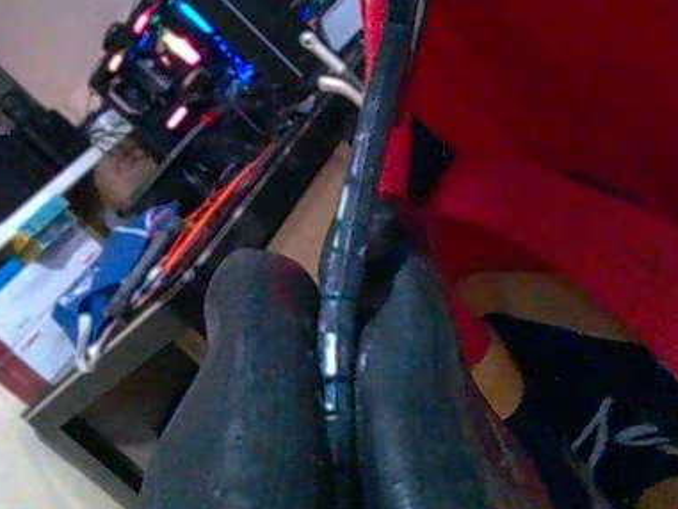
How distant is the point at (50, 260) from the point at (401, 355) in centimeters? Just the number. -> 151.8
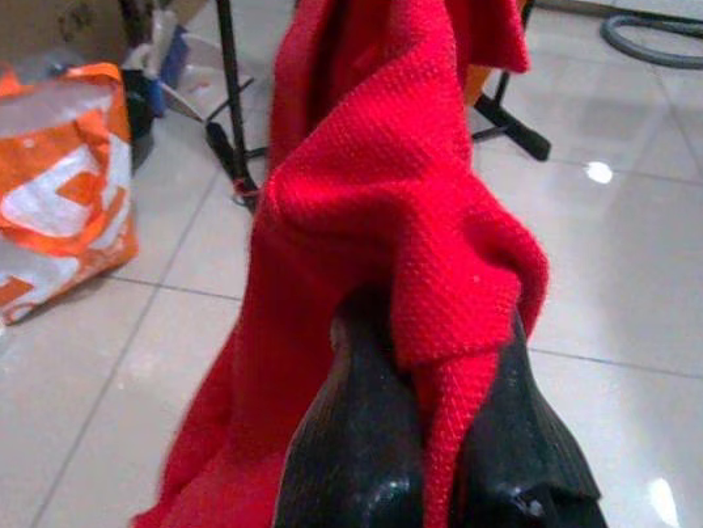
How distant is the point at (62, 346) from the red shirt at (382, 222) in centimeters? Just the number. -> 89.2
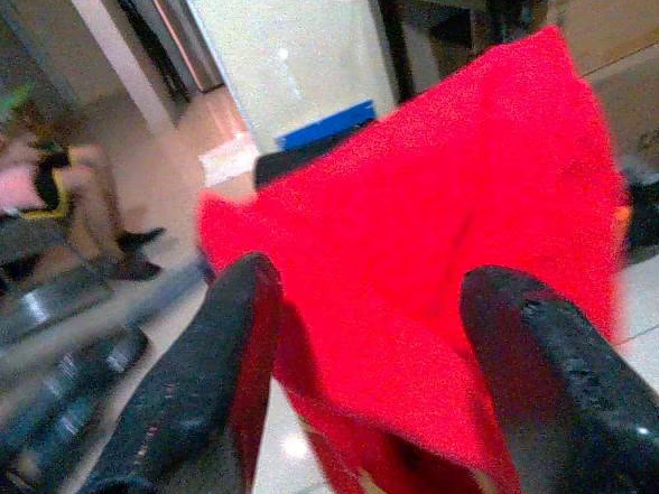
How distant is the point at (493, 14) from the point at (563, 341) in centimeters? Just the number. -> 98.2
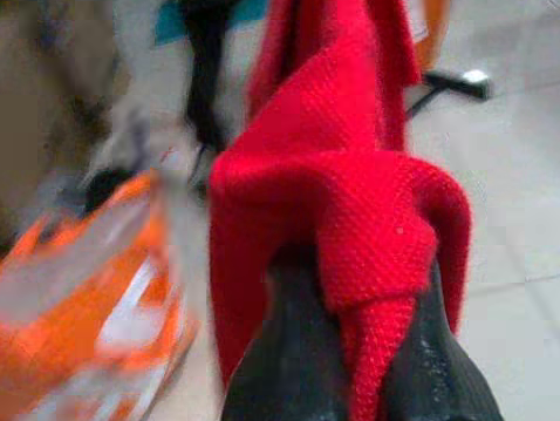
How distant is the point at (14, 120) from the red garment at (336, 190) in centimeters? Just the number. -> 101.1
